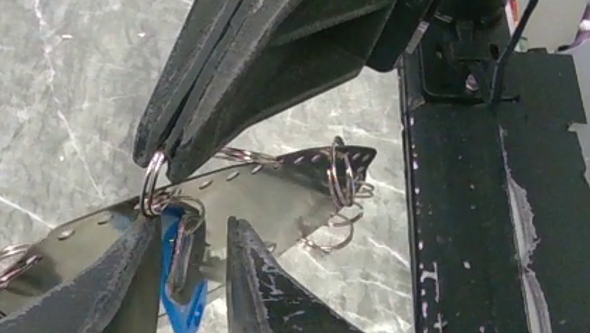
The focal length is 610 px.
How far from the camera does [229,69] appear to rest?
12.9 cm

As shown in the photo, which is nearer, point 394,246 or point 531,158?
point 394,246

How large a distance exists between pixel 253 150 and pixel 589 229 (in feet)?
0.738

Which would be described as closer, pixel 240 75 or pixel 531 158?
pixel 240 75

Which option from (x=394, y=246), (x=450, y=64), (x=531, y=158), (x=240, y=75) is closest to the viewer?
(x=240, y=75)

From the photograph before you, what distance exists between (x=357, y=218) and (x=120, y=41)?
25.4 centimetres

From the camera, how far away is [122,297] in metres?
0.091

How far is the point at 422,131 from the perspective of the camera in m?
0.454

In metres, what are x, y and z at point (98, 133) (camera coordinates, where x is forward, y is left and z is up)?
(0.454, 0.152, 0.026)

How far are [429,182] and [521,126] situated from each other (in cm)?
8.3

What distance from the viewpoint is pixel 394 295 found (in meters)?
0.390

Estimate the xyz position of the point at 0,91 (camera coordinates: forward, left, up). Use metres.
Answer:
(0.476, 0.243, 0.063)

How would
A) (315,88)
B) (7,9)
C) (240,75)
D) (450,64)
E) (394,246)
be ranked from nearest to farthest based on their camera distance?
1. (240,75)
2. (315,88)
3. (394,246)
4. (450,64)
5. (7,9)

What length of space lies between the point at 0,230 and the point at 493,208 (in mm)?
337

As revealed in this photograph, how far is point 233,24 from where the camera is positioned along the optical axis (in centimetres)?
13.0

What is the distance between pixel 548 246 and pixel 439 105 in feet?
0.411

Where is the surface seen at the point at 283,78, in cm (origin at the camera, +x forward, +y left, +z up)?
(16.2, 0.4, 2.3)

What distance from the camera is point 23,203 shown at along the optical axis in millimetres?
419

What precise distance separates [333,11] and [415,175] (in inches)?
11.52

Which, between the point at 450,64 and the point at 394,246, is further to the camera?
the point at 450,64

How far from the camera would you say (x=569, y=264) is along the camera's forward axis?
39.8cm

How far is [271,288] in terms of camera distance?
0.320ft

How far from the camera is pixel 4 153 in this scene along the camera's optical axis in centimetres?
44.3
